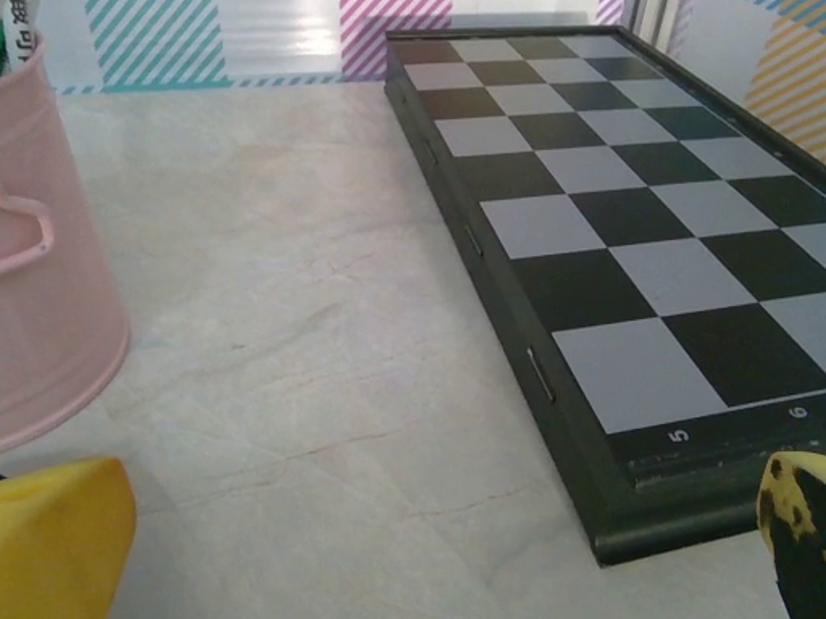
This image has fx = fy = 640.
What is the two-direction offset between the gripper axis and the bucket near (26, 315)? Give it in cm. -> 12.6 cm left; 2.9 cm down
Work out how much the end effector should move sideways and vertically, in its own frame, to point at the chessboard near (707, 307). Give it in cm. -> 9.3 cm right; 4.4 cm down
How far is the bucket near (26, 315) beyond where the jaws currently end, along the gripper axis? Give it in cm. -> 9.3 cm
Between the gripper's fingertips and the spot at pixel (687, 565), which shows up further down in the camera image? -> the spot at pixel (687, 565)
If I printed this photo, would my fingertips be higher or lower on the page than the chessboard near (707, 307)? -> lower
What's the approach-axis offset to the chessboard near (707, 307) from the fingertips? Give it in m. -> 0.122 m
